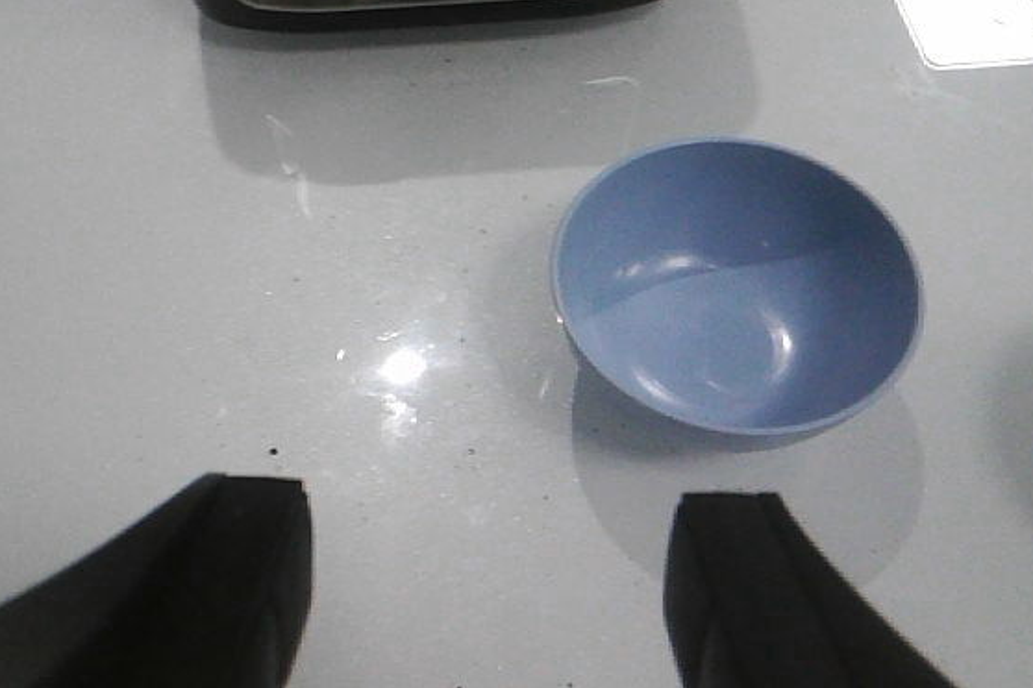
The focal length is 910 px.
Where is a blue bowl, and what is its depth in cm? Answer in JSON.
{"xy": [734, 285], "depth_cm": 39.1}
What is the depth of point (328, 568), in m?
0.33
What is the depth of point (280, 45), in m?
0.48
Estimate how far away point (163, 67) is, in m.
0.48
